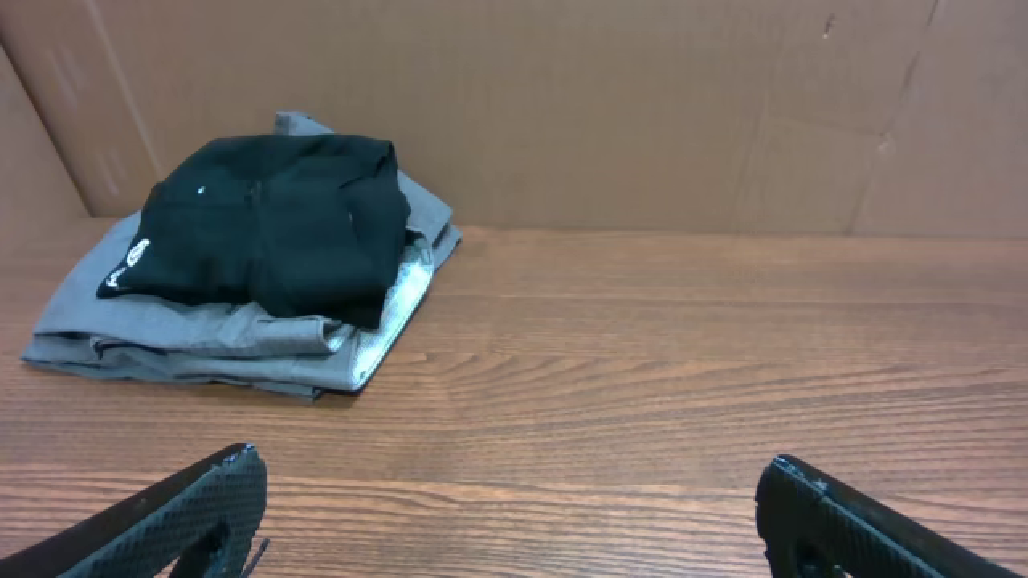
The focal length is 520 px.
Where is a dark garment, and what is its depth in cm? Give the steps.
Pixel: (273, 225)
Opposite edges: (144, 207), (404, 237)
Apparent span = √((404 − 144)² + (237 − 207)²) = 262 px
Real span ≈ 20.3 cm
Distance = focal length × real span / apparent span = 520 × 20.3 / 262 = 40.3 cm
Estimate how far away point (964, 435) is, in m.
0.333
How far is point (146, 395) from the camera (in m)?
0.356
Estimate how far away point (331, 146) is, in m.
0.480
